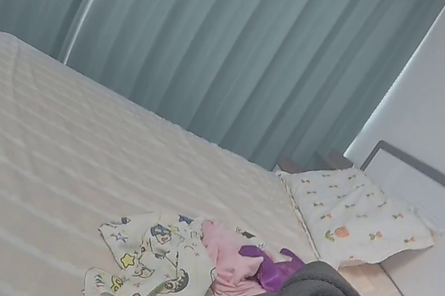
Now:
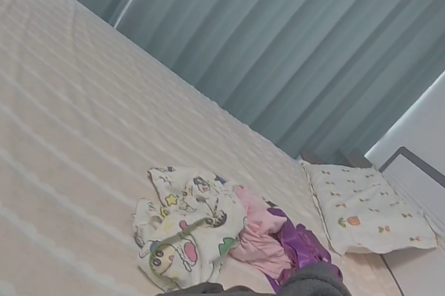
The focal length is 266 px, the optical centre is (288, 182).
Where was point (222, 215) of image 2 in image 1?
[183, 276]
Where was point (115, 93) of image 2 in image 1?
[60, 138]
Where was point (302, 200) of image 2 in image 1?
[283, 218]
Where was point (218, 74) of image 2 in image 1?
[180, 92]
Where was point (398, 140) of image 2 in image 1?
[376, 133]
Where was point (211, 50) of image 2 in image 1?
[168, 70]
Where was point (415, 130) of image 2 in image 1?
[392, 121]
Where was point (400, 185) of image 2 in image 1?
[385, 183]
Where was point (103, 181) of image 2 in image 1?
[47, 253]
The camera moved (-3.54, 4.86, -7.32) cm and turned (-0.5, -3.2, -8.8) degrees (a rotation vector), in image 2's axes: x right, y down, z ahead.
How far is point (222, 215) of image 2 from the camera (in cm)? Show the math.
Match in image 1: (183, 276)
Lens distortion: too large to triangulate
Depth by eye ≈ 40.6 cm
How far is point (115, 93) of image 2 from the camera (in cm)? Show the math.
Match in image 1: (60, 138)
Lens distortion: too large to triangulate
Depth by eye ≈ 62.9 cm
